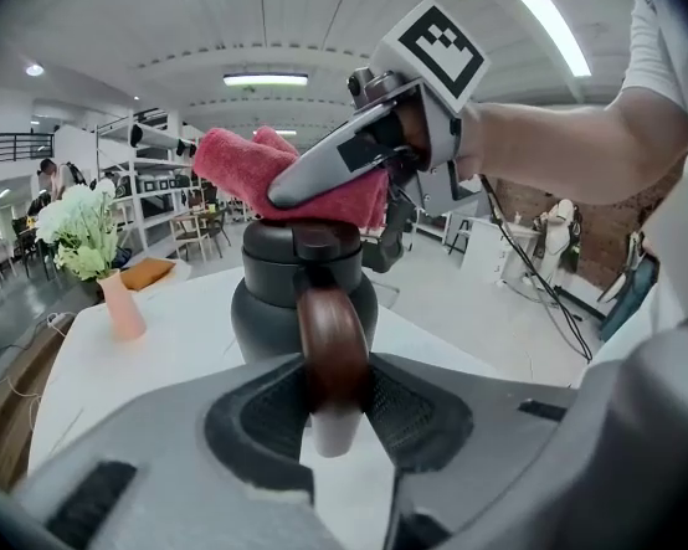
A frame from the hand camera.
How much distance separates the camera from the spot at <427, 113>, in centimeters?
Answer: 8.5 centimeters
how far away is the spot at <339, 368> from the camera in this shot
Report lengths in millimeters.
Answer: 81 millimeters
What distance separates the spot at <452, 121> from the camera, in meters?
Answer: 0.089 meters
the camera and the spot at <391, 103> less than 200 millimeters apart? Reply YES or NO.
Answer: YES
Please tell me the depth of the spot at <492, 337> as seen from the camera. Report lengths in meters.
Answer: 1.337 meters
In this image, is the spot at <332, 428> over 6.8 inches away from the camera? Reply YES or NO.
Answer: NO
